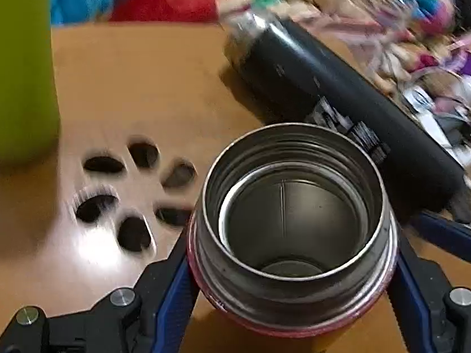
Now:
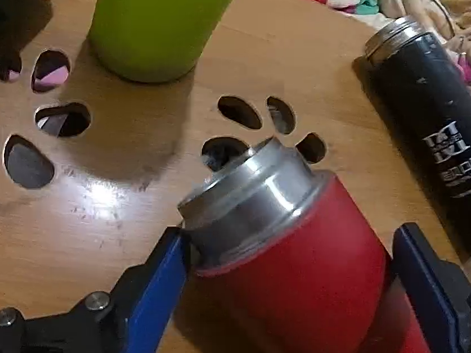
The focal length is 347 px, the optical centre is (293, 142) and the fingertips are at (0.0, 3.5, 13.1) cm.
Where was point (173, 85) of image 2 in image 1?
[45, 160]
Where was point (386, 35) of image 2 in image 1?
[240, 37]
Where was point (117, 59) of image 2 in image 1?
out of view
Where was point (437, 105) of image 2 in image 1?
[304, 90]
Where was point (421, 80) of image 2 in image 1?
[280, 71]
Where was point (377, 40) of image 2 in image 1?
[233, 44]
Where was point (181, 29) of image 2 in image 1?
[17, 121]
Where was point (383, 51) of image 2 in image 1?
[239, 54]
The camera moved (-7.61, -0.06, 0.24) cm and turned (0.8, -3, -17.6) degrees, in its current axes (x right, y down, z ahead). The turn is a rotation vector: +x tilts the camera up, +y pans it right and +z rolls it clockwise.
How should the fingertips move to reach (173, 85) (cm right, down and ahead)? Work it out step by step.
In image 1: (45, 160)
Lens distortion: too large to triangulate
Depth ≈ 17.6 cm
Right of the camera ≈ -6.4 cm
Down from the camera ≈ -3.0 cm
From the fingertips = (right, down, depth) - fingertips = (-6.4, -3.0, 17.6) - (0.0, 3.5, 13.1) = (-6.4, -6.5, 4.5) cm
Between the fingers? no
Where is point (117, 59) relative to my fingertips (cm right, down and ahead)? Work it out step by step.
In image 1: out of view, so can't triangulate
Depth ≈ 15.0 cm
Right of the camera ≈ -8.6 cm
Down from the camera ≈ -4.0 cm
From the fingertips = (right, down, depth) - fingertips = (-8.6, -4.0, 15.0) - (0.0, 3.5, 13.1) = (-8.6, -7.5, 1.9) cm
Between the fingers? no
